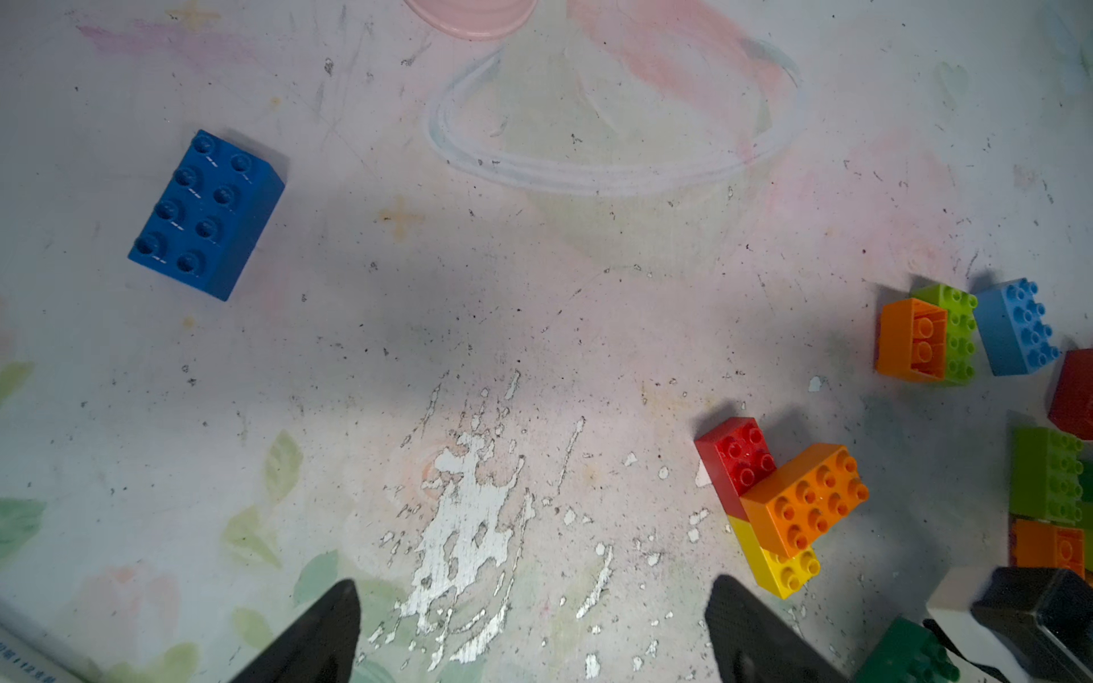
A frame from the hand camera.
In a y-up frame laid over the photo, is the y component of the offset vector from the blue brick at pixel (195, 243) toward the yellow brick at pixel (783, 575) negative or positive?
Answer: Negative.
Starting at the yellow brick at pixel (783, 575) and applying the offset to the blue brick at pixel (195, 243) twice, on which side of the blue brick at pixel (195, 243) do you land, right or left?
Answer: Left.
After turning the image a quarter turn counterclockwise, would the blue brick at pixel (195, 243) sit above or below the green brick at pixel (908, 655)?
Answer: Below.
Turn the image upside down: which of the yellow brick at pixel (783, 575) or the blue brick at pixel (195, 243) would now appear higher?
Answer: The yellow brick.
